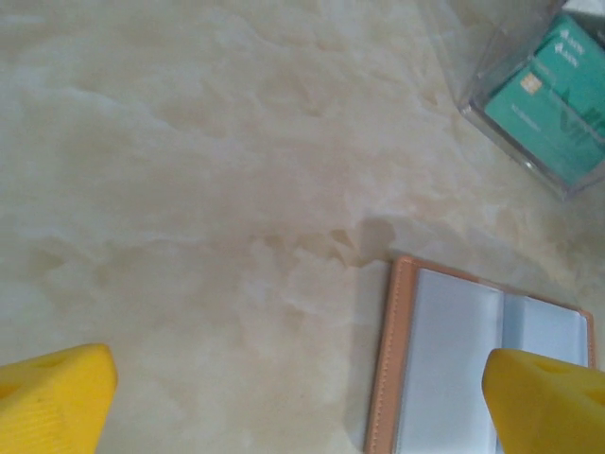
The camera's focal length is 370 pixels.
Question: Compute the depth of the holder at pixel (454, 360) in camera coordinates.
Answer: 19.6 centimeters

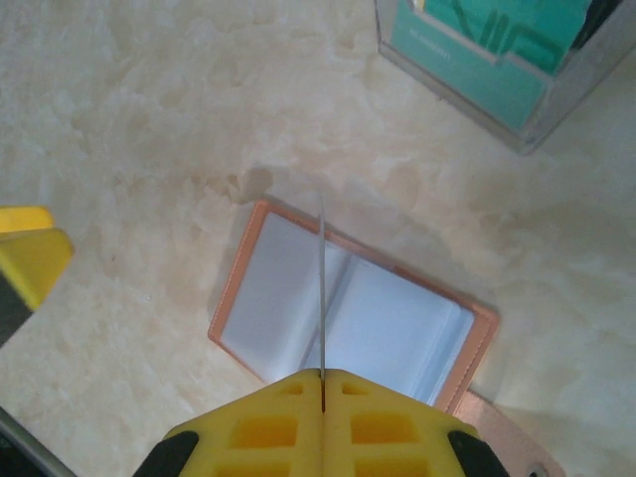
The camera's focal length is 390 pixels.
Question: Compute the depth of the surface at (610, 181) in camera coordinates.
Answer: 17.0 centimeters

